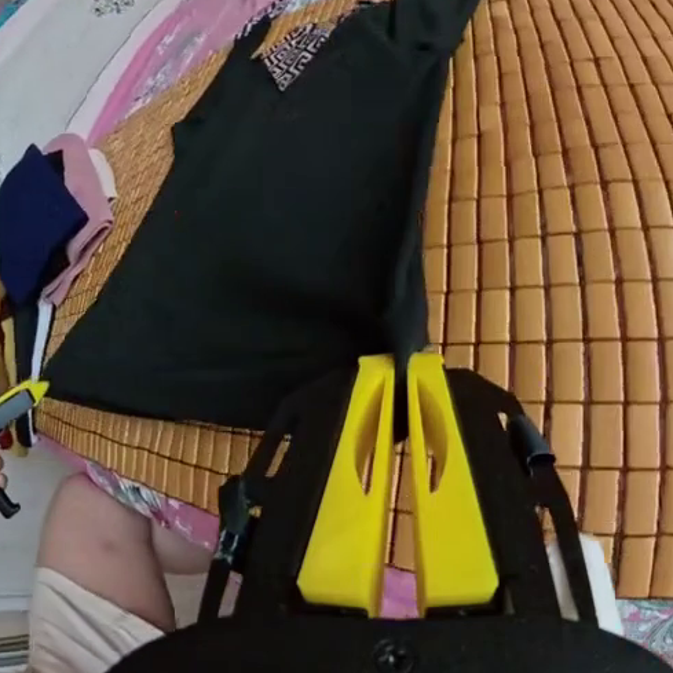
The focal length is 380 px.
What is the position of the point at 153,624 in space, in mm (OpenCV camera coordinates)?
(-226, 324, 348)

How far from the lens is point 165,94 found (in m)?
0.74

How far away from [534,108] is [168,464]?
46.8cm

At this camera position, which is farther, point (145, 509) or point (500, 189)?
point (145, 509)

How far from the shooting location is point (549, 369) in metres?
0.20

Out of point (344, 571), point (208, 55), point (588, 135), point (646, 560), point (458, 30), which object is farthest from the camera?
point (208, 55)

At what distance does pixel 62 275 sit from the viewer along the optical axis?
0.64m

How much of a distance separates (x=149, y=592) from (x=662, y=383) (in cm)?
55.6

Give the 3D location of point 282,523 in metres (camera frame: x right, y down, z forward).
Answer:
(-0.011, 0.035, 0.068)

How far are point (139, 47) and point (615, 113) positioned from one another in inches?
58.58

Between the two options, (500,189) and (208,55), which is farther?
(208,55)

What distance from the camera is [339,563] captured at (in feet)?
0.20

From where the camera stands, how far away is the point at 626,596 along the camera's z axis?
0.14 m

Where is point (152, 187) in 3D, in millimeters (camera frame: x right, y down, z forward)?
(-305, -239, 571)

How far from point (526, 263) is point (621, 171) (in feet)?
0.33

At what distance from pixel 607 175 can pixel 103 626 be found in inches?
23.64

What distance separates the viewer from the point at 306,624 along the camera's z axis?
4.7cm

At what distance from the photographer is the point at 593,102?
227 millimetres

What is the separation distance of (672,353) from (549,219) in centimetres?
11.8

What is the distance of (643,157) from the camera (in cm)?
19.6

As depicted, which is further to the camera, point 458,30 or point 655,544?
point 458,30

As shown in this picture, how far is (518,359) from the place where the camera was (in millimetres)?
215

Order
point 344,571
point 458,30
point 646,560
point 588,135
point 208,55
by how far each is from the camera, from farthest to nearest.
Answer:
point 208,55 → point 458,30 → point 588,135 → point 646,560 → point 344,571
